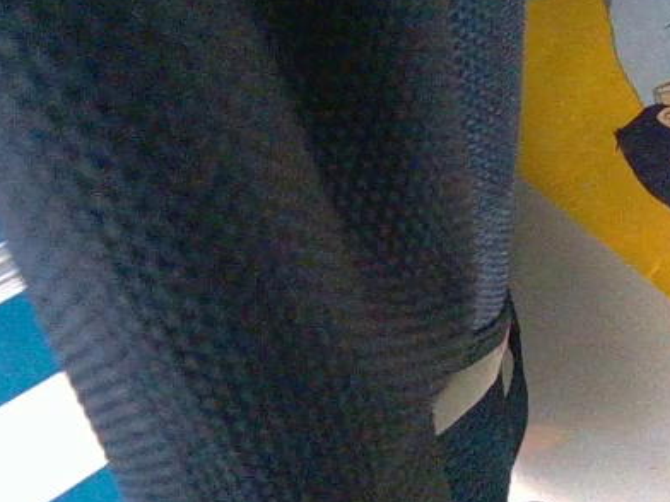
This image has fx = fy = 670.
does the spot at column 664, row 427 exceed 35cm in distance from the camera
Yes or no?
No
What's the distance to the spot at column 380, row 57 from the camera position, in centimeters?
Roughly 5.9cm
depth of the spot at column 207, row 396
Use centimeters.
Roughly 5.1cm
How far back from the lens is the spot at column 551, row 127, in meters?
Roughly 0.200m
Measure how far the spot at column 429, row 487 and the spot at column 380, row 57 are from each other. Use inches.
Roughly 1.6in
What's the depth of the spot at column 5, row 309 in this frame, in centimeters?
Roughly 70.1cm
